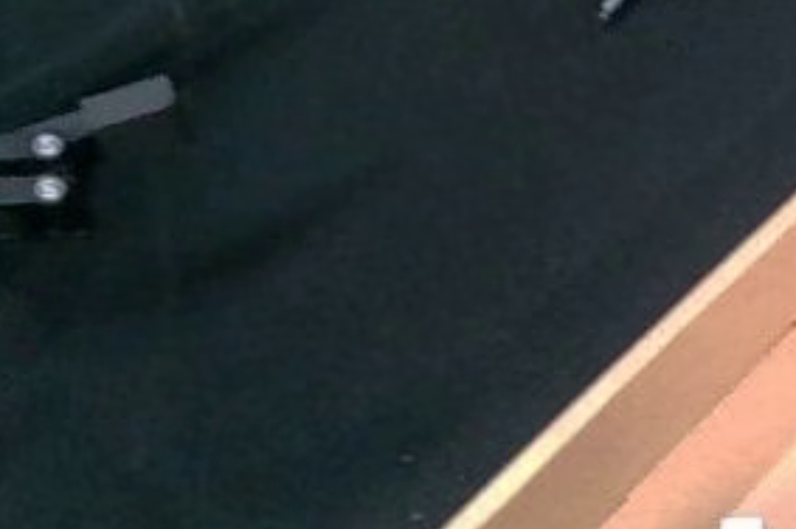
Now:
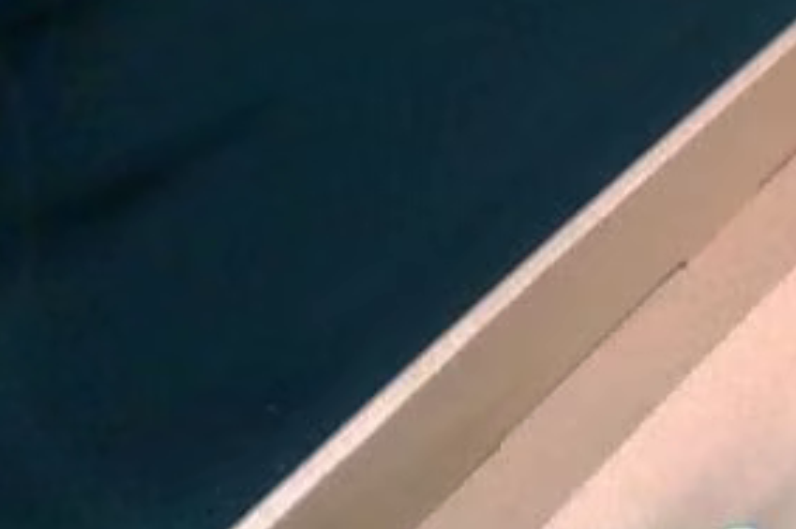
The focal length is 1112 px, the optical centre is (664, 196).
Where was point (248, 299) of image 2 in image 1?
[380, 352]
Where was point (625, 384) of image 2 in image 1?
[746, 438]
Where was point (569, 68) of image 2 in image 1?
[678, 131]
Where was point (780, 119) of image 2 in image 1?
out of view
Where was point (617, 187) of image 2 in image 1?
[743, 251]
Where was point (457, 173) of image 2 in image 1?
[574, 231]
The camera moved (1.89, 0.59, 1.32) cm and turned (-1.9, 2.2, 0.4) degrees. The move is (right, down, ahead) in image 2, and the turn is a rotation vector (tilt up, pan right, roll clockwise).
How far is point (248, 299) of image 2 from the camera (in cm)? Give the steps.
Same point in image 1: (380, 352)
Lens distortion: small
With the camera's turn undone = (380, 352) rotated by (1.9, -2.2, -0.4) degrees = (336, 318)
Shift in x = 336 - 248 = 88 px
Pixels from centre = 336 - 664 = -328 px
Depth = (focal length × move right - pixels from centre × move ahead) / shift = (1112 × 1.89 - (-328) × 1.32) / 88 = (2101.68 - (-432.96)) / 88 = 2534.64 / 88 = 28.8 cm
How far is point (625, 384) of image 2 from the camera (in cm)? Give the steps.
Same point in image 1: (746, 438)
Lens distortion: small
With the camera's turn undone = (746, 438) rotated by (1.9, -2.2, -0.4) degrees = (704, 399)
Shift in x = 704 - 625 = 79 px
Pixels from centre = 704 - 664 = 40 px
Depth = (focal length × move right - pixels from centre × move ahead) / shift = (1112 × 1.89 - 40 × 1.32) / 79 = (2101.68 - 52.8) / 79 = 2048.88 / 79 = 25.9 cm
